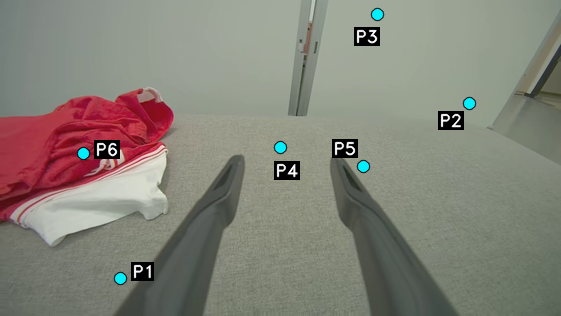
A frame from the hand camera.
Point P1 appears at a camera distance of 0.174 m.
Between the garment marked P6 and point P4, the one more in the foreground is the garment marked P6.
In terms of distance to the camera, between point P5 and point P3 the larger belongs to point P3.
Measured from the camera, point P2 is 0.929 m away.
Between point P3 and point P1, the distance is 0.867 m.
